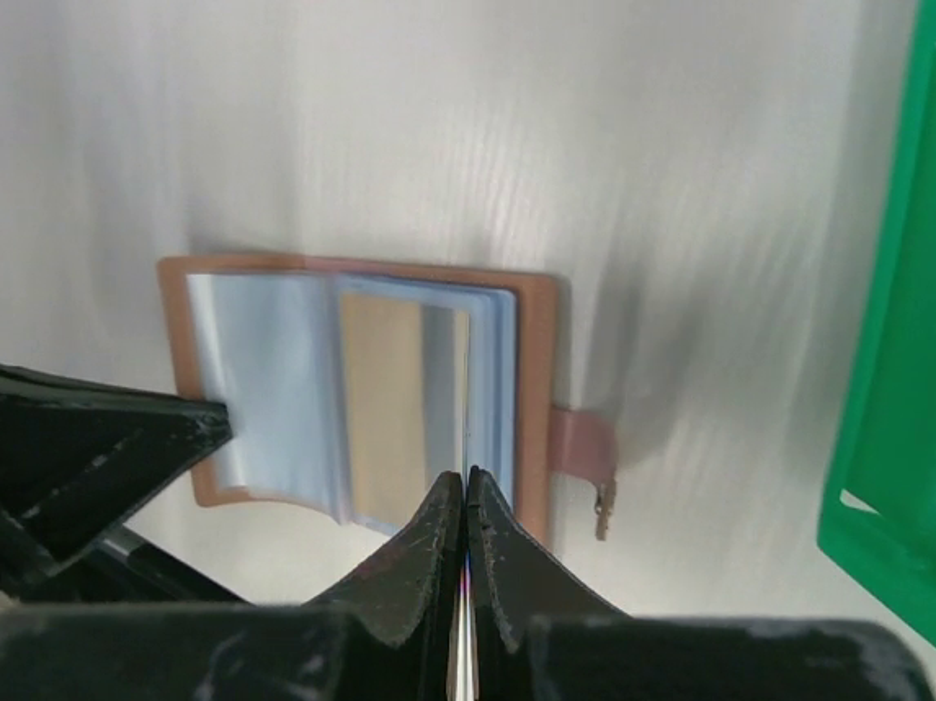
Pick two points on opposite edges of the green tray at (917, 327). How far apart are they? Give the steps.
Actual size ~ 11.1 cm
Opposite edges: (911, 46), (911, 628)
Size in pixels = 628 - 46 = 582 px
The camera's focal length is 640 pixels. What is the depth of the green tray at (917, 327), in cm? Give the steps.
Depth = focal length * actual size / size in pixels = 640 * 11.1 / 582 = 12.2 cm
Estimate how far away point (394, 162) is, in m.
0.20
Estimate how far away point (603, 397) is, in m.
0.20
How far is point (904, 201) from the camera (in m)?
0.12
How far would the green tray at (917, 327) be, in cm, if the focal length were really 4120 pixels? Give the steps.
Depth = focal length * actual size / size in pixels = 4120 * 11.1 / 582 = 78.6 cm
